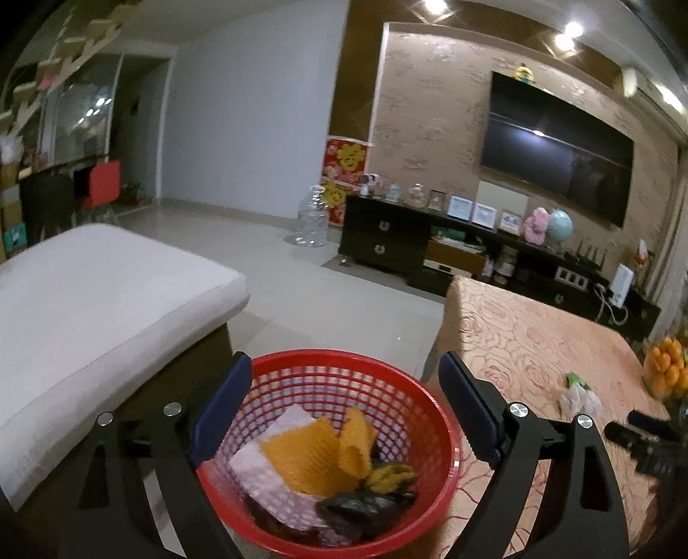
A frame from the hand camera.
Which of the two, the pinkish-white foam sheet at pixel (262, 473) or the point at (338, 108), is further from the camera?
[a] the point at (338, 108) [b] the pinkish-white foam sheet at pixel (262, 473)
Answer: a
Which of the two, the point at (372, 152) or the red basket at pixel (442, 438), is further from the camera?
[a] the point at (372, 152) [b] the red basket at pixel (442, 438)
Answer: a
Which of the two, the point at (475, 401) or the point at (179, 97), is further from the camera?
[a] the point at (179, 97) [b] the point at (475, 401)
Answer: a
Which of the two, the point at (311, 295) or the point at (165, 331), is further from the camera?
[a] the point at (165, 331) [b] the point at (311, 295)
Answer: b
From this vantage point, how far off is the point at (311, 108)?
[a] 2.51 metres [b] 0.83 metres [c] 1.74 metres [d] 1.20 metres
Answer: c
